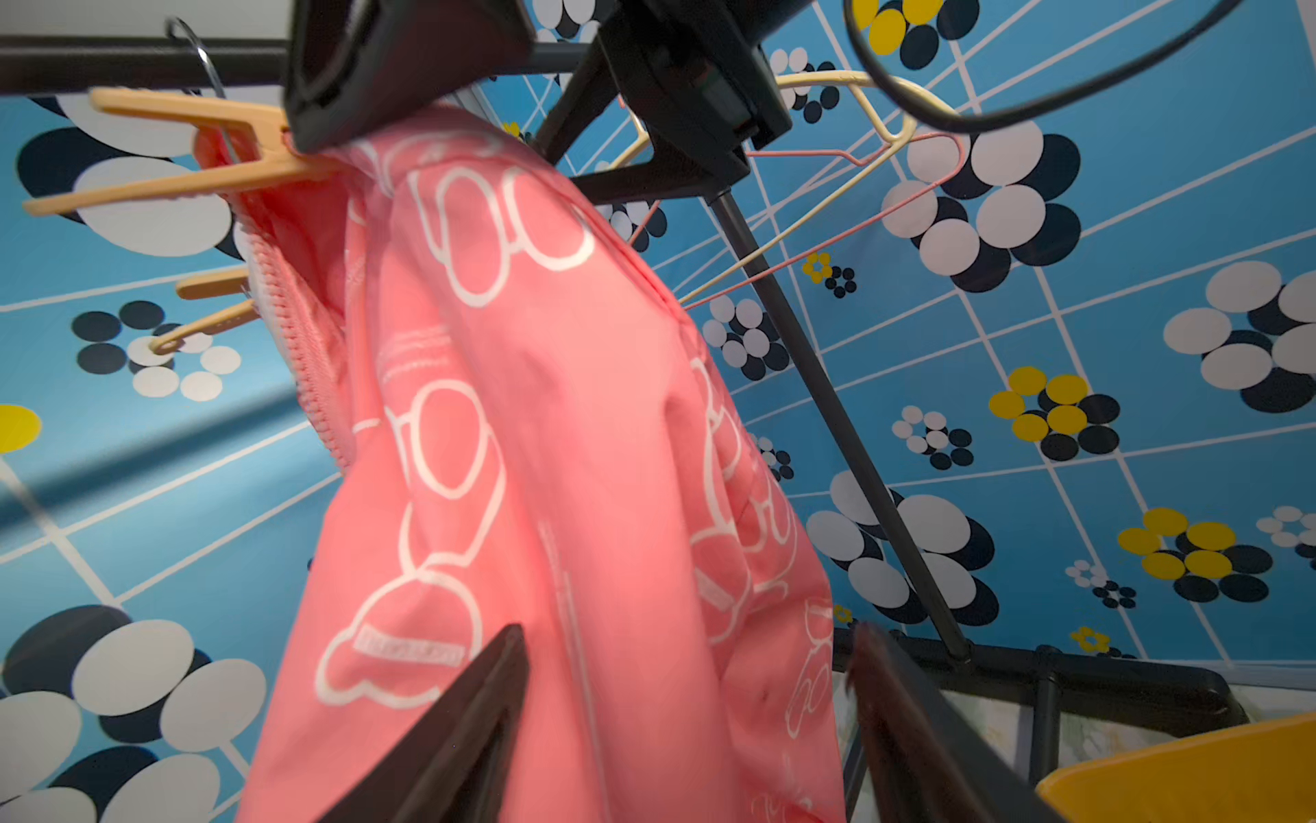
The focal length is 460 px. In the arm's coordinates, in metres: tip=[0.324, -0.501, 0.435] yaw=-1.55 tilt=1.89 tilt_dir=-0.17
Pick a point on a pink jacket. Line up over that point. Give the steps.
Pink jacket: pixel (463, 272)
Where the gripper would land: (680, 647)
Error right in the picture ≈ -0.003 m
Error up in the picture ≈ 0.013 m
Picture right, in the arm's axes = (cos(yaw), sin(yaw)) = (cos(-1.55), sin(-1.55)) = (0.021, -1.000)
Picture up, in the arm's axes = (-sin(yaw), cos(yaw)) = (1.000, 0.021)
Move = error right · picture right + error up · picture up = -0.003 · (0.021, -1.000) + 0.013 · (1.000, 0.021) = (0.013, 0.003) m
Goal = tip + move = (0.324, -0.501) + (0.013, 0.003) = (0.337, -0.498) m
Distance to move = √(0.013² + 0.003²) = 0.013 m
Lined up before moving (within 0.02 m)? 0.013 < 0.02, so yes
